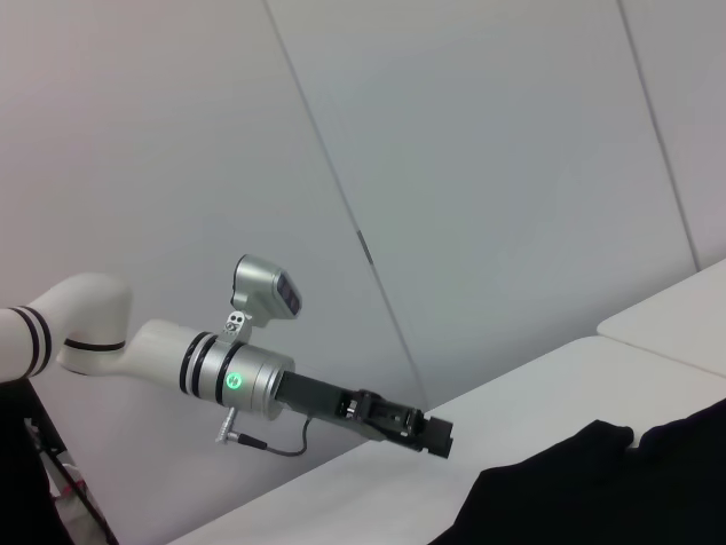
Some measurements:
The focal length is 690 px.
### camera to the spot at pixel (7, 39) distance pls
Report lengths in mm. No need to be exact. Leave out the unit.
708

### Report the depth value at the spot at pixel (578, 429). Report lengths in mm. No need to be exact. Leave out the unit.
653

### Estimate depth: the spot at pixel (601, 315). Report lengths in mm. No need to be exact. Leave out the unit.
902

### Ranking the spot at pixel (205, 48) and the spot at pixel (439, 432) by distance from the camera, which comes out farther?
spot at pixel (205, 48)

